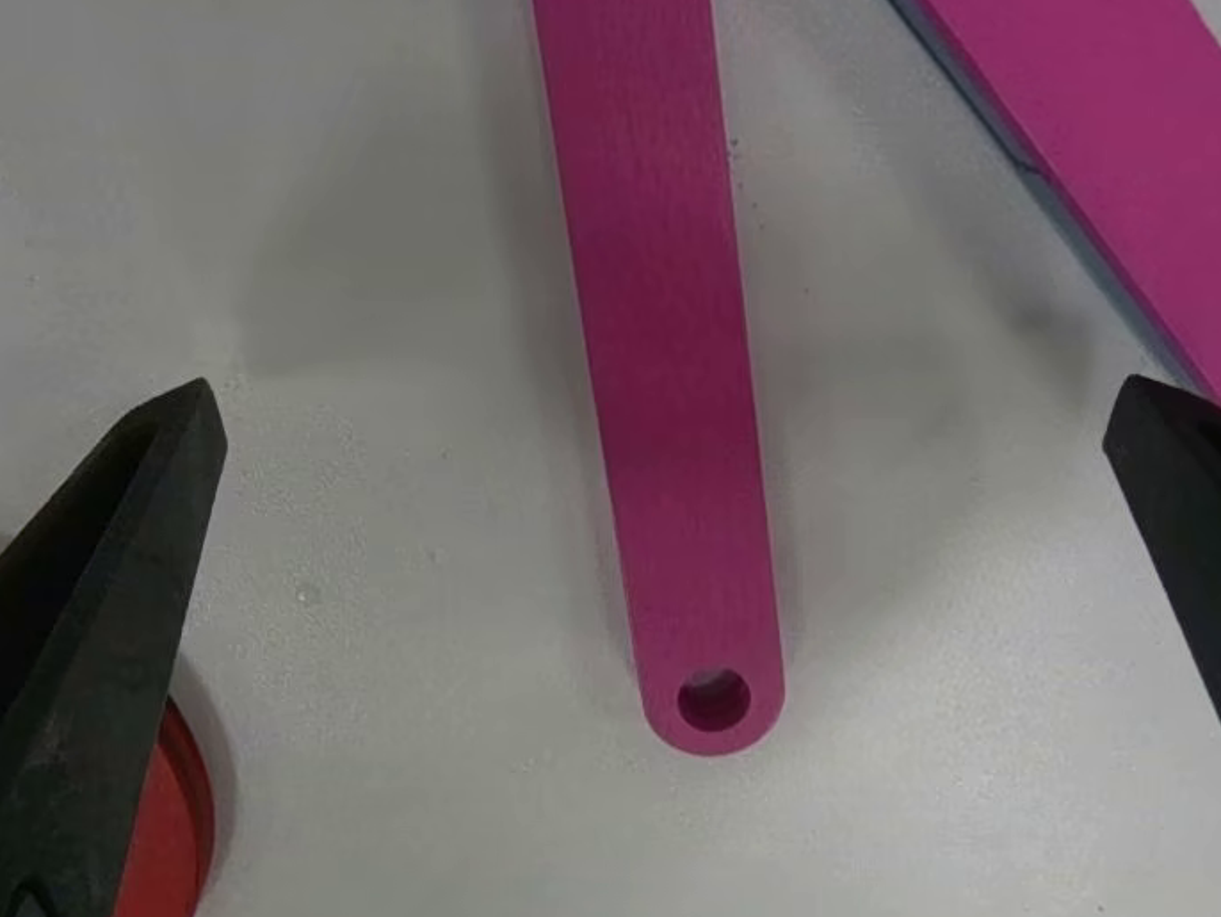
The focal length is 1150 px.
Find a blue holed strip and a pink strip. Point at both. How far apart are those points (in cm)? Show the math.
Blue holed strip: pixel (929, 34), depth: about 12.0 cm
Pink strip: pixel (693, 355), depth: about 12.8 cm
Gap in the image plane: about 4.1 cm
Depth gap = 12.8 - 12.0 = 0.8 cm
Distance = sqrt(gap in the image plane^2 + depth gap^2) = sqrt(4.1^2 + 0.8^2) = 4.2 cm
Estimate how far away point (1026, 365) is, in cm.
13.5
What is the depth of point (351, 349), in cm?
13.3
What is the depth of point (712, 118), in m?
0.119
